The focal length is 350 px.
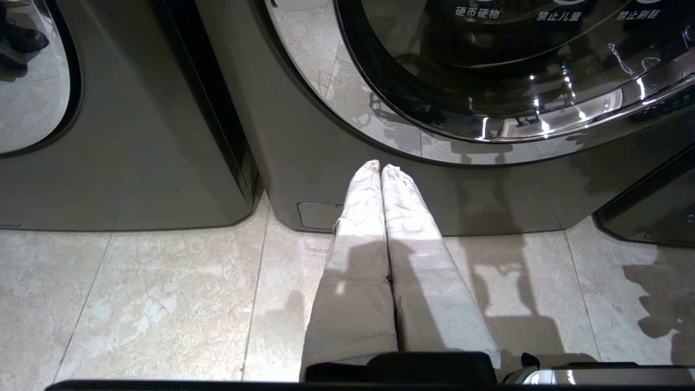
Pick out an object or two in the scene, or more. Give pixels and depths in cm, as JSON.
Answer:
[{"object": "floor", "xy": [136, 294], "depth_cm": 73.2}]

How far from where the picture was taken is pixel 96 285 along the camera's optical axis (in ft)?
2.427

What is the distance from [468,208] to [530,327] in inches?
10.88

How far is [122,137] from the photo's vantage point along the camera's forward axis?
49.7 cm

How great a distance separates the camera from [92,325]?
0.704 m

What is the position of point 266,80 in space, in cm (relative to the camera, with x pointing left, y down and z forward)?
(9.2, -13.1, 40.2)

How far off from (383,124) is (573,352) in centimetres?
60.0

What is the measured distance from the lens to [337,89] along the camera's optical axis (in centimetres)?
39.1

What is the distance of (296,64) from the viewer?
14.50 inches

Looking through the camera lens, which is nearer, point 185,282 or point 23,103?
point 23,103

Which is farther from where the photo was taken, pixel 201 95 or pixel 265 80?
pixel 201 95

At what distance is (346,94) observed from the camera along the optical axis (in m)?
0.397

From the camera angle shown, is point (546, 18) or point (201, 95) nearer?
point (546, 18)

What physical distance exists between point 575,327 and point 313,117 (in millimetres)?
662

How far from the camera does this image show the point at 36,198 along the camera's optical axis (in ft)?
2.116

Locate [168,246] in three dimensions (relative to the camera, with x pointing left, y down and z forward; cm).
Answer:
(39.3, 10.8, 77.7)

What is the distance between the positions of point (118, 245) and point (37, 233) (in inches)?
7.59

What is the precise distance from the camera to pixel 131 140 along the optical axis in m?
0.506
